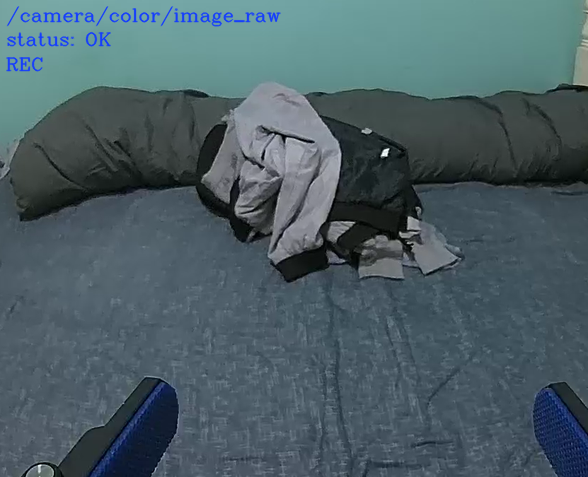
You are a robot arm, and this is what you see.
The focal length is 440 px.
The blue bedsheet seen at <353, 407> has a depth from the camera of 528 mm.
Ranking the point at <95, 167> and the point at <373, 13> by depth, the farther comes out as the point at <373, 13>.
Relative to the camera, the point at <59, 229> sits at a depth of 943 mm.
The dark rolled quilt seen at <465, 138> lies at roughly 1094 mm from the camera.
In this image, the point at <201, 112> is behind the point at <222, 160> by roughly 155 mm.
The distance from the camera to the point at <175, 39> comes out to 1249 mm.
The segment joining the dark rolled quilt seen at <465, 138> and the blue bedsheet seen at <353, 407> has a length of 842 mm.
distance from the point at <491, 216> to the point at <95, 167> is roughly 978 mm
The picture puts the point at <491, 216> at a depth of 973 mm.
